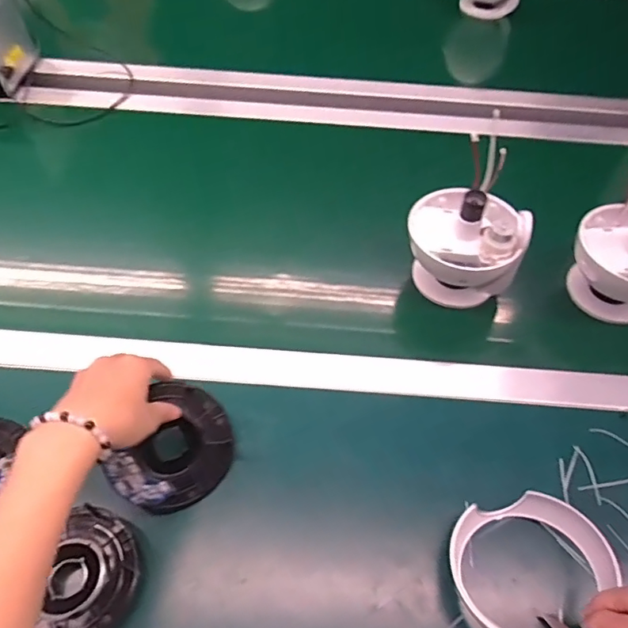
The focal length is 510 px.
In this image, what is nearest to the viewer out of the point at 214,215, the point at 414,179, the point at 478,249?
the point at 478,249

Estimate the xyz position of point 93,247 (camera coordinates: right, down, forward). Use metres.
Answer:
(-0.464, -0.137, 1.128)

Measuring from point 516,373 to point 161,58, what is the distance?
159.4 cm

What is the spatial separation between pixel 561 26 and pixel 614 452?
38.75 inches

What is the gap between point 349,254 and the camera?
0.90 meters

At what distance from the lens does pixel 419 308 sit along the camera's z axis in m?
0.66

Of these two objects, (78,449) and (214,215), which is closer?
(78,449)

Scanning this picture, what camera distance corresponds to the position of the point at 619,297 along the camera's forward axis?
0.52m

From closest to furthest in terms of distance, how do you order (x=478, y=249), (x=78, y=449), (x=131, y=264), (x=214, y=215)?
(x=78, y=449) → (x=478, y=249) → (x=214, y=215) → (x=131, y=264)

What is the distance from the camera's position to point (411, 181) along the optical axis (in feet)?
2.42

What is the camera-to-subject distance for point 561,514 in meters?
0.39

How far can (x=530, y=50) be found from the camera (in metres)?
1.18

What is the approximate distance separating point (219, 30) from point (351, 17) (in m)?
0.46

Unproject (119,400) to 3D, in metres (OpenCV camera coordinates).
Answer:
(-0.135, 0.061, 0.363)

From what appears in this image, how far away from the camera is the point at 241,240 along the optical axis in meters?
1.03

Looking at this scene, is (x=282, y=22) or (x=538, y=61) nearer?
(x=538, y=61)

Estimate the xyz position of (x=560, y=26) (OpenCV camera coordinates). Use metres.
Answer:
(0.517, -0.598, 1.079)

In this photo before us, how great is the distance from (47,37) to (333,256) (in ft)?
3.28

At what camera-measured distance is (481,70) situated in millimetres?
1118

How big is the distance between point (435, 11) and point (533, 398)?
931 mm

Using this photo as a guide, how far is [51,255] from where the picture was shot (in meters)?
1.13

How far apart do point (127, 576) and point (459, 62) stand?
3.776 ft

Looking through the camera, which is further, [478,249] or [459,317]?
[459,317]
